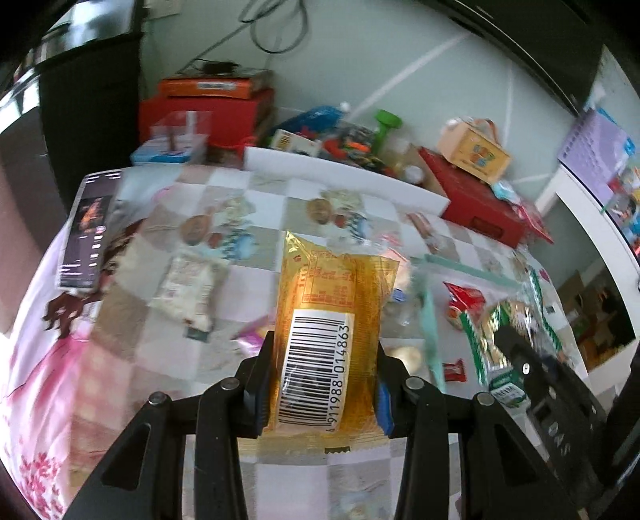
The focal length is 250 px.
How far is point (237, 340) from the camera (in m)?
0.217
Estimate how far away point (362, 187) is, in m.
0.422
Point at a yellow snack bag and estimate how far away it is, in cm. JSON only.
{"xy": [332, 299], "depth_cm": 9.5}
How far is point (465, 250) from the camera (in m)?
0.401
